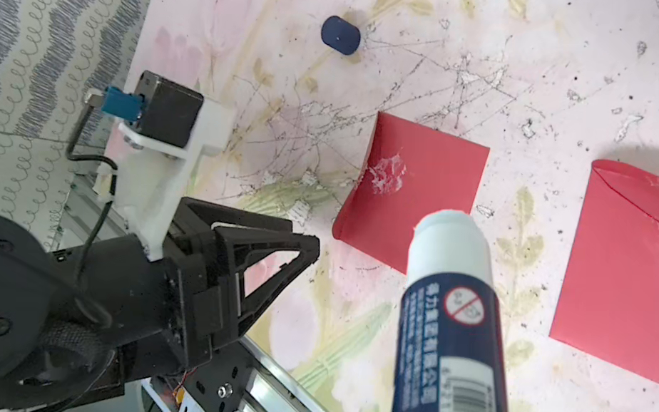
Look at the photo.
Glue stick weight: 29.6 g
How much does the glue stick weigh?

29.6 g

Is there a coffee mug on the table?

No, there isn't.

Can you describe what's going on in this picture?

A black robotic gripper reaches over a worn, floral-patterned surface where red paper pieces lie near a white-tipped glue stick and a small dark blue cap.

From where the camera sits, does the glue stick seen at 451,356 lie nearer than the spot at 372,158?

yes

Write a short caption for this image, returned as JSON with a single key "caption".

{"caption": "A robot gripper beside red paper and a glue stick on a scuffed floral tabletop"}

